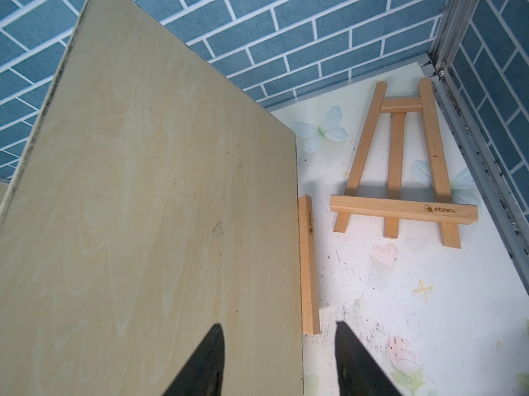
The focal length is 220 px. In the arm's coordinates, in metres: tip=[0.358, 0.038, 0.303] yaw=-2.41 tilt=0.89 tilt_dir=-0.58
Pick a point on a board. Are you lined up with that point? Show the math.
Board: pixel (145, 244)
Going straight down, the gripper lands at: (329, 311)
Offset right in the picture: about -0.122 m
Offset up in the picture: about 0.052 m
Picture right, in the arm's axes = (cos(yaw), sin(yaw)) = (cos(-2.41), sin(-2.41)) = (-0.744, -0.668)
Picture up, in the arm's axes = (-sin(yaw), cos(yaw)) = (0.668, -0.744)
Move = offset right * picture right + offset up * picture up = -0.122 * (-0.744, -0.668) + 0.052 * (0.668, -0.744) = (0.126, 0.043) m
Target = tip + move = (0.358, 0.038) + (0.126, 0.043) = (0.484, 0.081) m
Distance to move = sqrt(0.126^2 + 0.043^2) = 0.133 m
Lined up (within 0.02 m)? 0.133 >= 0.02, so no
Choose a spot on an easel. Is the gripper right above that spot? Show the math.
Easel: pixel (443, 212)
Going straight down, the gripper lands at: (329, 311)
Offset right in the picture: about 0.168 m
Offset up in the picture: about 0.122 m
Picture right, in the arm's axes = (cos(yaw), sin(yaw)) = (cos(-2.41), sin(-2.41)) = (-0.744, -0.668)
Picture up, in the arm's axes = (-sin(yaw), cos(yaw)) = (0.668, -0.744)
Move = offset right * picture right + offset up * picture up = 0.168 * (-0.744, -0.668) + 0.122 * (0.668, -0.744) = (-0.043, -0.203) m
Target = tip + move = (0.358, 0.038) + (-0.043, -0.203) = (0.315, -0.165) m
Distance to move = sqrt((-0.043)^2 + (-0.203)^2) = 0.208 m
Lined up (within 0.02 m)? 0.208 >= 0.02, so no
